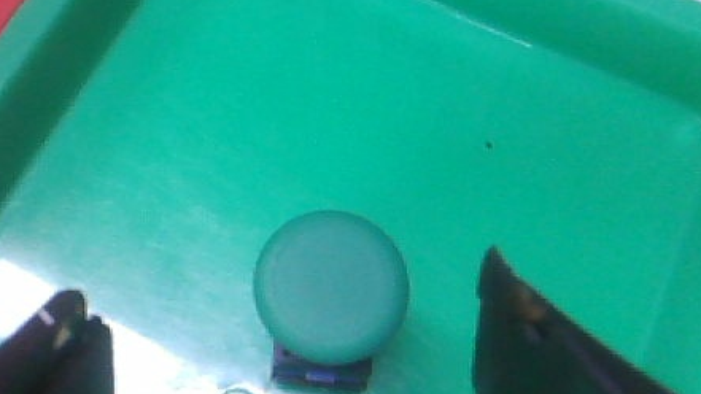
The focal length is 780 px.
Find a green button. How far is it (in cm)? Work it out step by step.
Position in the image: (329, 280)
Edges: (255, 288), (407, 288)
Apparent size = 407 - 255 = 152 px
Real size ≈ 3.7 cm
Depth = focal length × real size / apparent size = 780 × 3.7 / 152 = 19.0 cm
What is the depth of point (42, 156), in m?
0.283
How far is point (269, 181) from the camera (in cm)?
27.9
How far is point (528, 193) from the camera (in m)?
0.276
